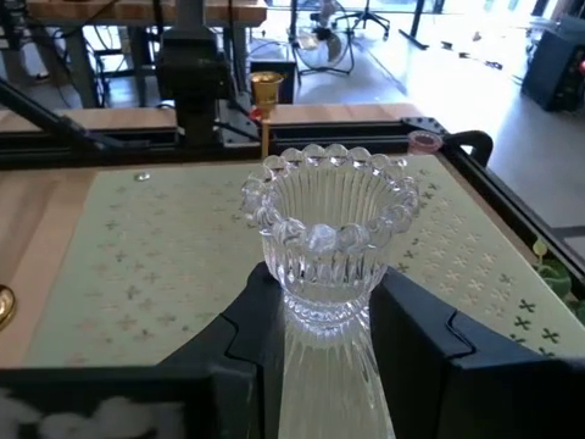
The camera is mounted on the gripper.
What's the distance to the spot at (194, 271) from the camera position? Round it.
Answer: 7 in.
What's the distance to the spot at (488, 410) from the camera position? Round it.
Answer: 2 in.
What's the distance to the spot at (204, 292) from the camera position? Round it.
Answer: 7 in.
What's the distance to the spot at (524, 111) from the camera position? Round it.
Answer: 115 in.
